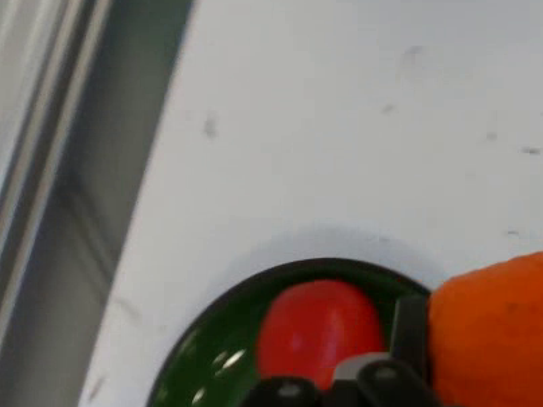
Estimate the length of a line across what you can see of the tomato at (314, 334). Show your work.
True size: about 6.5 cm
Opposite edges: (260, 334), (383, 334)
Size in the image = 383 - 260 = 123 px
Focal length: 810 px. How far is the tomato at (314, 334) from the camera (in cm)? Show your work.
Distance from the camera = focal length * true size / size in the image = 810 * 6.5 / 123 = 42.8 cm
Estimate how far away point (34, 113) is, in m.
0.585
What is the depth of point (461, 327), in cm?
16.2
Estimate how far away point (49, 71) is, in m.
0.591
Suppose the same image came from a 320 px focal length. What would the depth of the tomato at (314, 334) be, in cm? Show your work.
Distance from the camera = focal length * true size / size in the image = 320 * 6.5 / 123 = 16.9 cm
